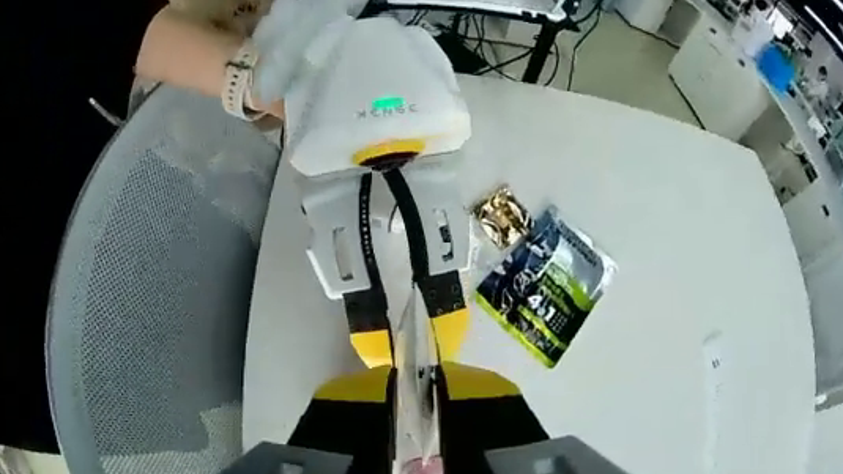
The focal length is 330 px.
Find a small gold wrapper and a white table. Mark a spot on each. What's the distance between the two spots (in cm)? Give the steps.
Small gold wrapper: at (498, 214), depth ≈ 36.8 cm
White table: at (659, 218), depth ≈ 39.8 cm
Offset across the image ≈ 26.5 cm
Depth offset = 39.8 − 36.8 = 3.0 cm
Distance = √(offset across the image² + depth offset²) = √(26.5² + 3.0²) = 26.7 cm
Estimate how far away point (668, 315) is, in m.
0.327
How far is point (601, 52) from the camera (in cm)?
200.6
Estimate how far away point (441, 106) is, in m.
0.100
